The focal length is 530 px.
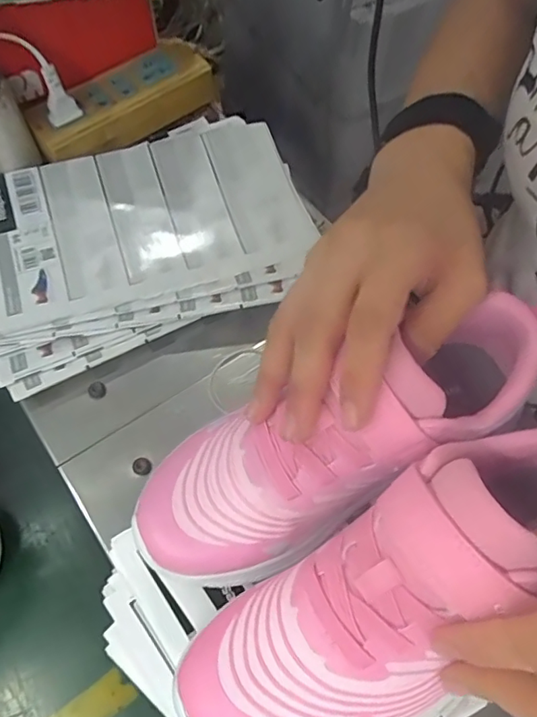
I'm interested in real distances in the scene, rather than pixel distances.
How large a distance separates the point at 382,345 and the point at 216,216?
0.787ft

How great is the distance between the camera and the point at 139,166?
1.436 feet

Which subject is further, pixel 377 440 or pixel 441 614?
pixel 377 440

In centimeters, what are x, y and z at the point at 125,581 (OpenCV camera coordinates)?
(-8.0, 12.4, 28.0)

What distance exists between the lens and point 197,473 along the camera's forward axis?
10.31 inches

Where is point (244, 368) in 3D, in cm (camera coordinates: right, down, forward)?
(-1.7, 0.9, 37.0)

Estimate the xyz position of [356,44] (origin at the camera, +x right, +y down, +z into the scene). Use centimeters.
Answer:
(11.7, -41.3, 78.0)

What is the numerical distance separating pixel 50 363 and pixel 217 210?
6.72 inches

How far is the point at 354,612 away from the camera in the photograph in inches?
8.09

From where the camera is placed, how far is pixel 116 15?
1.468 ft

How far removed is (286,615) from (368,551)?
4.7 cm

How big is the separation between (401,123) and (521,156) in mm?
88

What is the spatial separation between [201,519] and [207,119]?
1.189ft

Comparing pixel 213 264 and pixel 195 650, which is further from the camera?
pixel 213 264

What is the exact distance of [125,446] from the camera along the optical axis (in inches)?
13.59

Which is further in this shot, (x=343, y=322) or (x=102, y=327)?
(x=102, y=327)

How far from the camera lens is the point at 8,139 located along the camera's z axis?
41.3 centimetres

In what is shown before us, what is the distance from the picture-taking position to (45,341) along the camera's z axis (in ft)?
1.20

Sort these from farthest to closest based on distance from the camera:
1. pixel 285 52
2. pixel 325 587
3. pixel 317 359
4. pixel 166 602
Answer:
pixel 285 52, pixel 166 602, pixel 317 359, pixel 325 587

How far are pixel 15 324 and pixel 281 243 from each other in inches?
7.78

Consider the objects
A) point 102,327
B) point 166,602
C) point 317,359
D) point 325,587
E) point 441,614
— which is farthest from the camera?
point 102,327

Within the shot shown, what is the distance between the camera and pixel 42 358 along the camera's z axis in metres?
0.36

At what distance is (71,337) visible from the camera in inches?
14.47
